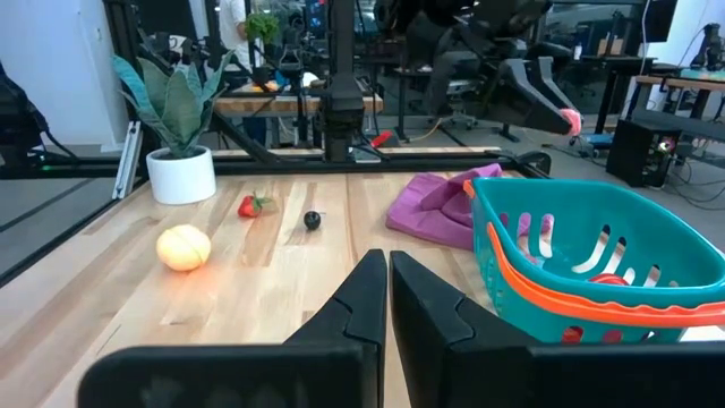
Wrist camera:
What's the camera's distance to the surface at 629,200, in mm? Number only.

374

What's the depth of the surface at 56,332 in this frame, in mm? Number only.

326

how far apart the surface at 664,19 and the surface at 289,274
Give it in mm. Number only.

4370

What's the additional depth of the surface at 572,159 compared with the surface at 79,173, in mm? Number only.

3152

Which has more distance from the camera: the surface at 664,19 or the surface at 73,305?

surface at 664,19

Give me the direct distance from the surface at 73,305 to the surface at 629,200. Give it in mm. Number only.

567

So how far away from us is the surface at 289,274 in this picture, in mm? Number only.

415

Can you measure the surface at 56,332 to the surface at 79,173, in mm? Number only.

503

